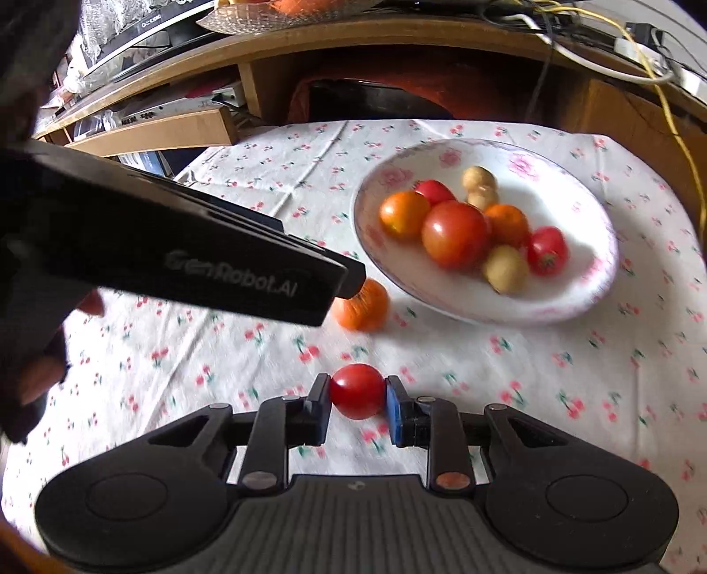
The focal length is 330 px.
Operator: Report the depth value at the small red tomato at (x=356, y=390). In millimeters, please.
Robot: Approximately 134mm.
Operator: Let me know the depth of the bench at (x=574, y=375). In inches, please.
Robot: I'd estimate 6.3in.
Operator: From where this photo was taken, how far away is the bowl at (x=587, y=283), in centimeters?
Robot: The camera is 16.4cm from the bowl at (x=587, y=283).
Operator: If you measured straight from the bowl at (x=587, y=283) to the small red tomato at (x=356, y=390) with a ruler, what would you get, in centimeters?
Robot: Looks like 15.2cm.
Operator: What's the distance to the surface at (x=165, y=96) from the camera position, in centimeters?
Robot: Close to 42.4cm.
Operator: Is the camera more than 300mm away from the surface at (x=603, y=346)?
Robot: no
